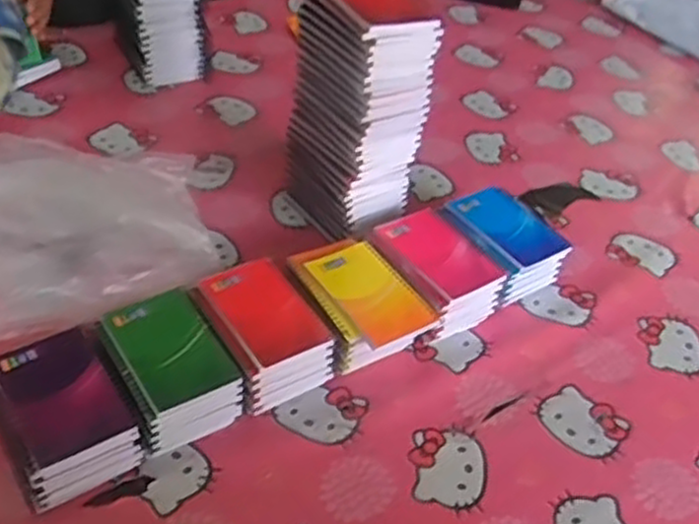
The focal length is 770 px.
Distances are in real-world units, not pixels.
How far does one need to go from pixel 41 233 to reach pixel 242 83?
1.723 ft

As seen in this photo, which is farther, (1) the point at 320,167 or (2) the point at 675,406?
(1) the point at 320,167

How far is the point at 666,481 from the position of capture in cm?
73.3

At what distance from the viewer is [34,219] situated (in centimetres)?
79.6

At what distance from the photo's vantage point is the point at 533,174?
1108 millimetres

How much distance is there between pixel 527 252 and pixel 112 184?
0.47 m

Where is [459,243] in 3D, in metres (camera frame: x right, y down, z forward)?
(0.125, -0.021, 0.876)

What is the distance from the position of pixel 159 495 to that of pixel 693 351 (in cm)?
59.4

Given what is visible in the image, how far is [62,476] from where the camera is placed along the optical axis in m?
0.62

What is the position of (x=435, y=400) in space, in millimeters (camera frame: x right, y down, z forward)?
(86, 139, 771)

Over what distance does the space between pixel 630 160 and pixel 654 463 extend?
55.6 cm

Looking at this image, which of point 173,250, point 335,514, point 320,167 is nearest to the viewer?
point 335,514

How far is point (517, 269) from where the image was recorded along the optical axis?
2.773 ft

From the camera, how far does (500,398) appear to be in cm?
78.9

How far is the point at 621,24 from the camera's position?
60.16 inches

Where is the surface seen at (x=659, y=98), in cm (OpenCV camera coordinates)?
(52.8, -28.0, 131.9)

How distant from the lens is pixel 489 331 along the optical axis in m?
0.85

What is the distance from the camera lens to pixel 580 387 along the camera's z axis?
805 mm

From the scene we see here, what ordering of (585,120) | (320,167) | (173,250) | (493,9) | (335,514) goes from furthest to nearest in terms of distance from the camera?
(493,9)
(585,120)
(320,167)
(173,250)
(335,514)

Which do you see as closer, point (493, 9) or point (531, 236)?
point (531, 236)

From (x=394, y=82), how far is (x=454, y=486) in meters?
0.40

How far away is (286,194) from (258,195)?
3.7 centimetres

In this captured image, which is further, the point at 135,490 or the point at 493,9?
the point at 493,9
